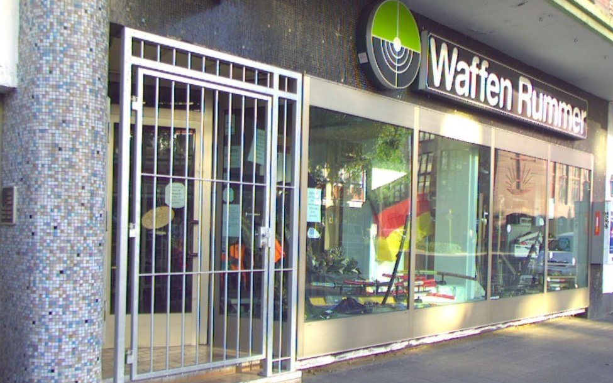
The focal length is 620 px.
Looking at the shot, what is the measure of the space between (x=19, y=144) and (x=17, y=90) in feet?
1.21

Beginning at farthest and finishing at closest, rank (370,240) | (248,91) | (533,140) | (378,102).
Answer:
1. (533,140)
2. (370,240)
3. (378,102)
4. (248,91)

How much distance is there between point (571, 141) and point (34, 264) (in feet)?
28.2

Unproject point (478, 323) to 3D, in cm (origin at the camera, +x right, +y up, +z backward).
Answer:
(213, -159, -781)

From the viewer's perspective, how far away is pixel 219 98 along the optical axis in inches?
227

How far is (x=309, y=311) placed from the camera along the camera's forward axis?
588 centimetres

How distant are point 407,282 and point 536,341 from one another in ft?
6.78

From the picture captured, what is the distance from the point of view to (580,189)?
1098cm

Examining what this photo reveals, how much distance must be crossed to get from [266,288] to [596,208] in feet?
24.8

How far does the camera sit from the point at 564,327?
9.37 m

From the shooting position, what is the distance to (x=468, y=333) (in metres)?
8.07

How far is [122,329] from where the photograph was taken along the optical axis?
18.5 feet

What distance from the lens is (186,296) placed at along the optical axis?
186 inches

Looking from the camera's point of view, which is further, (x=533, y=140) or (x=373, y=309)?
(x=533, y=140)

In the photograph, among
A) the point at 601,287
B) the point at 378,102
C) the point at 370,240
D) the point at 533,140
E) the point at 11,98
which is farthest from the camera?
the point at 601,287

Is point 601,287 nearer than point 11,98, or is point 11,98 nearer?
point 11,98

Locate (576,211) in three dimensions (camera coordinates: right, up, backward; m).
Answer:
(4.61, -0.34, -11.02)

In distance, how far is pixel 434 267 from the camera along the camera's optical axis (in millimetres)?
8729

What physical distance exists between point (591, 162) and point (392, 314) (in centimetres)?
578

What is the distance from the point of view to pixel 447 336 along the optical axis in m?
7.78

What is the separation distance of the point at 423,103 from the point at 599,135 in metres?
5.30

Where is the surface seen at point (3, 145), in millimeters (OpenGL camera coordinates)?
(-2077, 301, -4191)

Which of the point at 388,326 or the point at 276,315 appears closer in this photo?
the point at 276,315
